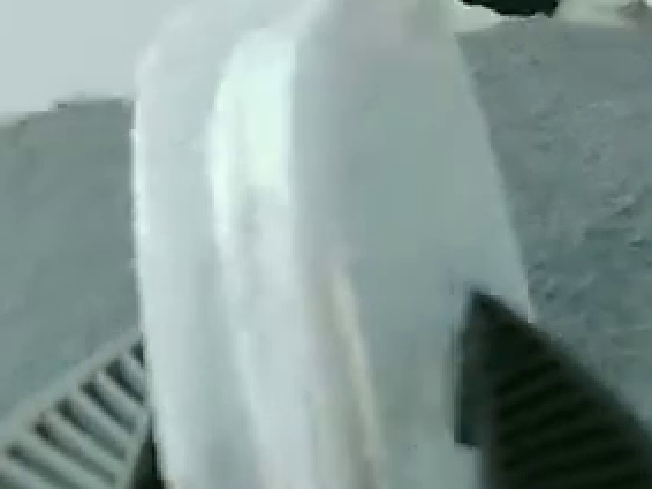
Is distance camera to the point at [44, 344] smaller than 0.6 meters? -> yes
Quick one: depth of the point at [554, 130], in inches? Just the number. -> 15.2
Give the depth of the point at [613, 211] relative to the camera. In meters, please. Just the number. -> 0.355
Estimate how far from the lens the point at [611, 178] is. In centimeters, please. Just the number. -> 36.5
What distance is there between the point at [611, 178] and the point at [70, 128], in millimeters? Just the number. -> 222
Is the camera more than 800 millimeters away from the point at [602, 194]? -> no
